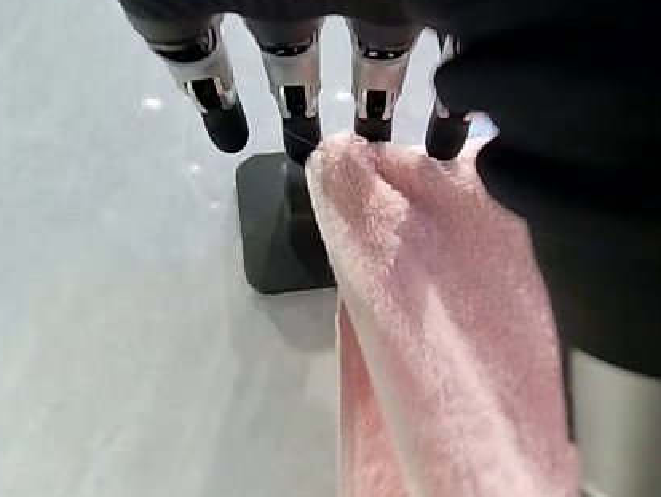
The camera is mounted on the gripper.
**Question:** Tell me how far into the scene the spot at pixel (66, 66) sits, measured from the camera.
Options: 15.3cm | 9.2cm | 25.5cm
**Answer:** 25.5cm

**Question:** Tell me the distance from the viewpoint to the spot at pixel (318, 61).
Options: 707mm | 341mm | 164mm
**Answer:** 164mm

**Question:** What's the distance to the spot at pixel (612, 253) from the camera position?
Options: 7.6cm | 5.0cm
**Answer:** 5.0cm

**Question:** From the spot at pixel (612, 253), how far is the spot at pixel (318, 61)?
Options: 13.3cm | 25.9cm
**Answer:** 13.3cm

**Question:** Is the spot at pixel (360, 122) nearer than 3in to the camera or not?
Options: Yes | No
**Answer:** No

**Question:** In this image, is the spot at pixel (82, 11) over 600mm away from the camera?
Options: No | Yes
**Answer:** No

